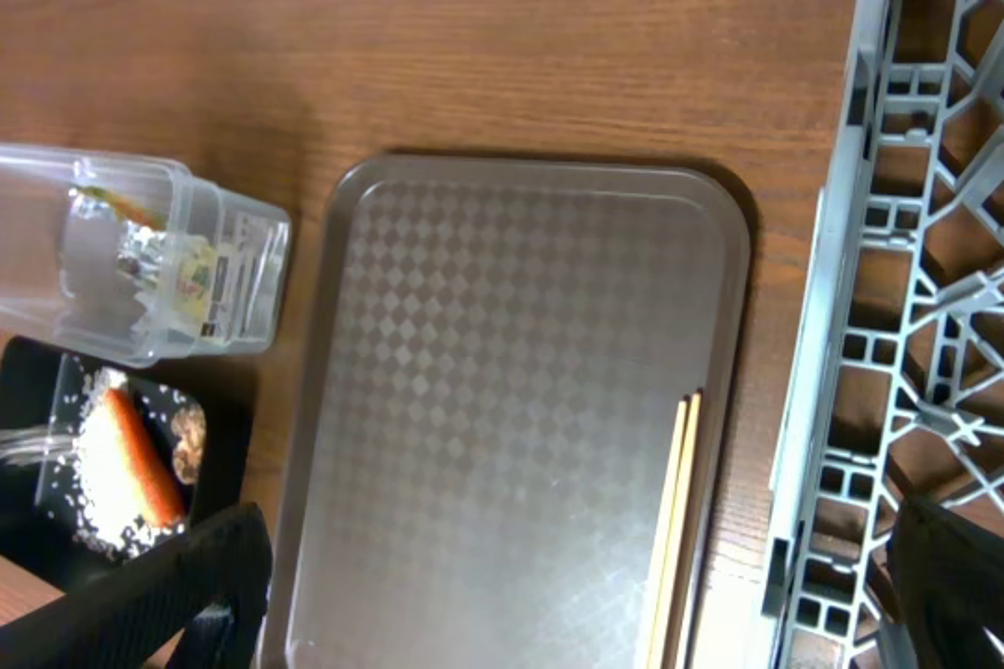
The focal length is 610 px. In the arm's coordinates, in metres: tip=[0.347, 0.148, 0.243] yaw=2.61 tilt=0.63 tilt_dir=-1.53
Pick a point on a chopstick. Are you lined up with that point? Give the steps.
Chopstick: pixel (677, 480)
Where the gripper would land if lowered straight down: (757, 437)
Error right in the image ≈ -0.043 m
Error up in the image ≈ -0.025 m
Image right, in the arm's axes = (cos(yaw), sin(yaw)) = (cos(2.61), sin(2.61)) = (-0.862, 0.507)
Image up, in the arm's axes = (-sin(yaw), cos(yaw)) = (-0.507, -0.862)
Move = error right × image right + error up × image up = -0.043 × (-0.862, 0.507) + (-0.025) × (-0.507, -0.862) = (0.050, 0.000) m
Goal = tip + move = (0.347, 0.148) + (0.050, 0.000) = (0.397, 0.148) m
Distance to move = √(0.050² + 0.000²) = 0.050 m
Lined up (within 0.02 m)? 0.050 ≥ 0.02, so no
